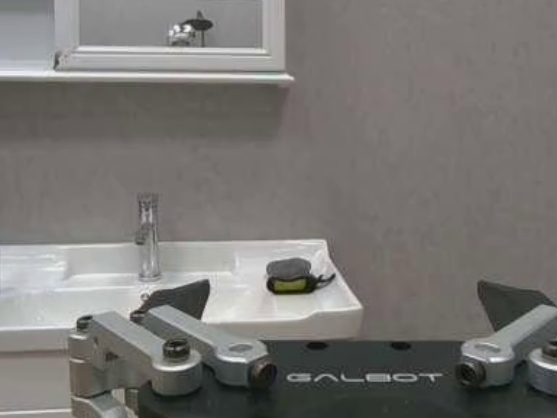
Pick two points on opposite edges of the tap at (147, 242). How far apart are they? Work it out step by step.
Real size ≈ 18.8 cm
Edges: (145, 194), (149, 280)
Size in the image = √((149 − 145)² + (280 − 194)²) = 86 px
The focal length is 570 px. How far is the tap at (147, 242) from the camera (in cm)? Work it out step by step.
Depth = focal length × real size / size in the image = 570 × 18.8 / 86 = 124.6 cm
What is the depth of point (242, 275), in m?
1.213
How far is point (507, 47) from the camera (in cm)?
131.3
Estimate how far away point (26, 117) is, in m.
1.216
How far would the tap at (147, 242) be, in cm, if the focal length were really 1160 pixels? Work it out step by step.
Depth = focal length × real size / size in the image = 1160 × 18.8 / 86 = 253.6 cm
